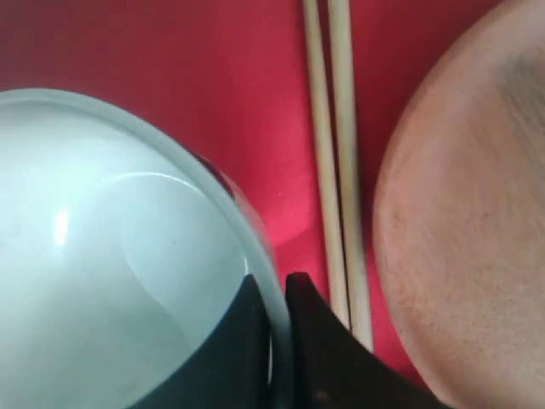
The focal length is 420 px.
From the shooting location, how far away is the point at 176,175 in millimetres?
137

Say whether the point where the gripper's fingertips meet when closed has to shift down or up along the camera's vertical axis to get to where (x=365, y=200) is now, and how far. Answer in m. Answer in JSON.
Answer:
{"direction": "up", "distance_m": 0.029}

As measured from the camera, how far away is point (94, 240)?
14.4 centimetres

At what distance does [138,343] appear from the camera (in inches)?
5.69

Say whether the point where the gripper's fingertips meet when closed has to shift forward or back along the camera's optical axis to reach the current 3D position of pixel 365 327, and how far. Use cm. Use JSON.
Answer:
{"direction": "forward", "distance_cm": 2.4}

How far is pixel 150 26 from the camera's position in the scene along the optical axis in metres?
0.16

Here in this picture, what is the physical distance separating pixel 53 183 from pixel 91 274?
3.4cm

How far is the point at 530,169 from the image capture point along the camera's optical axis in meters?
0.12

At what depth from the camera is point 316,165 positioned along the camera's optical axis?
145 millimetres

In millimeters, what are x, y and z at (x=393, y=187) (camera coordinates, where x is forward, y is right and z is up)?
(132, 38, 0)

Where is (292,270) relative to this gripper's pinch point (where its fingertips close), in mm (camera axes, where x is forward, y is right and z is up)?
(31, 6, 4)

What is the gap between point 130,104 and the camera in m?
0.16

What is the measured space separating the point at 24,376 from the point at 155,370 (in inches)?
1.58

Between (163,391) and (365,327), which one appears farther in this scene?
(365,327)

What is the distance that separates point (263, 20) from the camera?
5.73 inches

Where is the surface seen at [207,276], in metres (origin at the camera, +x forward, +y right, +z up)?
(0.141, -0.021, -0.030)

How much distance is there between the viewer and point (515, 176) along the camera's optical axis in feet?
0.41

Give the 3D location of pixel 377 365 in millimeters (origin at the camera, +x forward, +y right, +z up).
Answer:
(73, 18, -31)

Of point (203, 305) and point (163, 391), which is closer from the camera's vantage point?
point (163, 391)

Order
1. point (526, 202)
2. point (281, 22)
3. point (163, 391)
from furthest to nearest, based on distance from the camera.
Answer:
point (281, 22)
point (526, 202)
point (163, 391)

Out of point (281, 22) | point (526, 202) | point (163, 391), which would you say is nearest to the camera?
point (163, 391)

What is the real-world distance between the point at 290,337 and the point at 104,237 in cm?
8.5

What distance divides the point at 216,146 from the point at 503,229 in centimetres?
9.8

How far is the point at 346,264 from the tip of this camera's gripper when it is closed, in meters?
0.04

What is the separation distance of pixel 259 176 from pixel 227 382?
91 millimetres

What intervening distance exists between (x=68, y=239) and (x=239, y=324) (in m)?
0.08

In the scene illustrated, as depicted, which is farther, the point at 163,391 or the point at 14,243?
the point at 14,243
